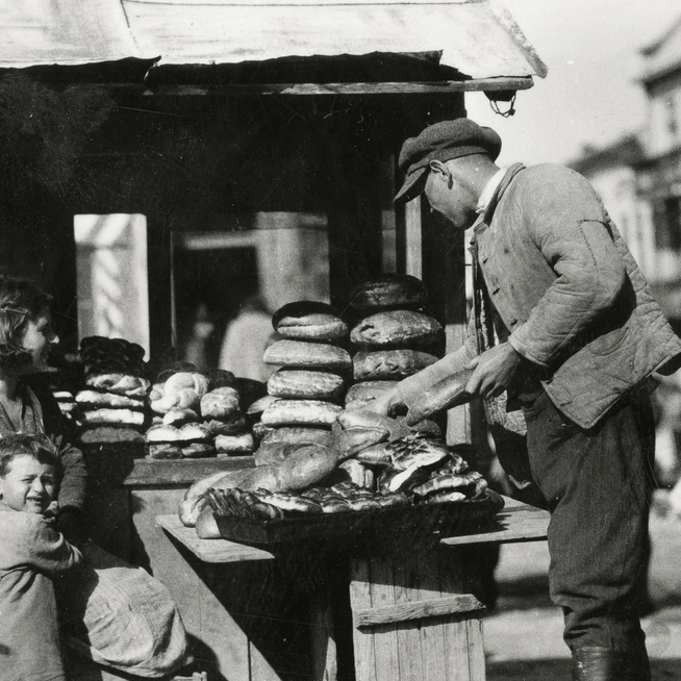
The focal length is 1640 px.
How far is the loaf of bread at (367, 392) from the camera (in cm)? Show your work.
Edges: (344, 406), (396, 381)
True size ~ 22.7 cm
Apparent size = sqrt((396 - 344)**2 + (406 - 381)**2) = 58 px
Distance from the camera = focal length * true size / apparent size = 1640 * 22.7 / 58 = 641.9 cm
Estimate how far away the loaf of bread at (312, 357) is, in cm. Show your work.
Edges: (264, 351), (351, 359)
True size ~ 35.6 cm
Apparent size = sqrt((351 - 264)**2 + (359 - 351)**2) = 87 px
Distance from the camera = focal length * true size / apparent size = 1640 * 35.6 / 87 = 671.1 cm
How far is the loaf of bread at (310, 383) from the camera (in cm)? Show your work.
Edges: (267, 382), (345, 386)
True size ~ 31.5 cm
Apparent size = sqrt((345 - 267)**2 + (386 - 382)**2) = 78 px
Distance from the camera = focal length * true size / apparent size = 1640 * 31.5 / 78 = 662.3 cm
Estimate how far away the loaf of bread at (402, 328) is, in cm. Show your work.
Edges: (350, 332), (443, 328)
True size ~ 37.5 cm
Apparent size = sqrt((443 - 350)**2 + (332 - 328)**2) = 93 px
Distance from the camera = focal length * true size / apparent size = 1640 * 37.5 / 93 = 661.3 cm
